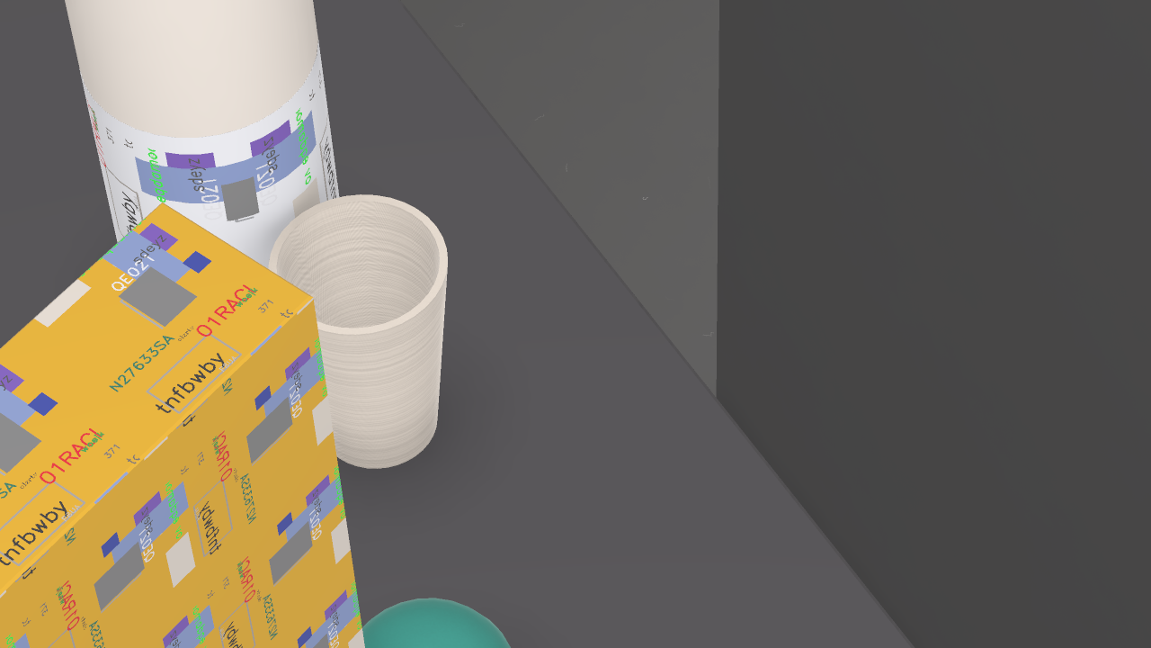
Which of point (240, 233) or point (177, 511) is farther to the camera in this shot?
point (240, 233)

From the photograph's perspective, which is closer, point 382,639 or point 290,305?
point 290,305

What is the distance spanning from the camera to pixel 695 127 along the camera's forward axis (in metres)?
2.508

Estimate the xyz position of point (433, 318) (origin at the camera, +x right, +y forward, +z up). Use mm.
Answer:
(-52, 1222, 2)

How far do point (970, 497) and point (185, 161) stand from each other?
35.65 inches

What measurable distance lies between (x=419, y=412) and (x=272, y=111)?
5.57 inches

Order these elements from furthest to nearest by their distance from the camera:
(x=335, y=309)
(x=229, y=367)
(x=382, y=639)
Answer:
(x=335, y=309), (x=382, y=639), (x=229, y=367)

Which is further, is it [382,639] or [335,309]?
[335,309]

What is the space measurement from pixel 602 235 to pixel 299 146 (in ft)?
4.044

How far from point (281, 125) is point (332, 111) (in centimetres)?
20.0

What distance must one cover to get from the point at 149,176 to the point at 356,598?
212 mm

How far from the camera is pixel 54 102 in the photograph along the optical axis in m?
1.408

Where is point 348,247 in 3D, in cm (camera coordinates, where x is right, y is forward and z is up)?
(-8.6, 125.7, 2.9)

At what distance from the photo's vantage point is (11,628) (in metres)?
0.908

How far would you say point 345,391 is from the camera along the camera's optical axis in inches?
48.70

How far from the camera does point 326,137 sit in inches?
48.97

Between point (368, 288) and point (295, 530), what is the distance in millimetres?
267

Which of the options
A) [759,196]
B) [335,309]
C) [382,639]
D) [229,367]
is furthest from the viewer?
[759,196]

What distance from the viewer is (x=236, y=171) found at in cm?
120.5

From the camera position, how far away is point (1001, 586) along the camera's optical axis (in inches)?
79.56

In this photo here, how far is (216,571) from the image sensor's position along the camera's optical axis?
3.247 feet

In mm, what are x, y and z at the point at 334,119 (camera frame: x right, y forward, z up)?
(-102, 1397, 87)

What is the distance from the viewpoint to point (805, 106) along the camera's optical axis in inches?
77.36
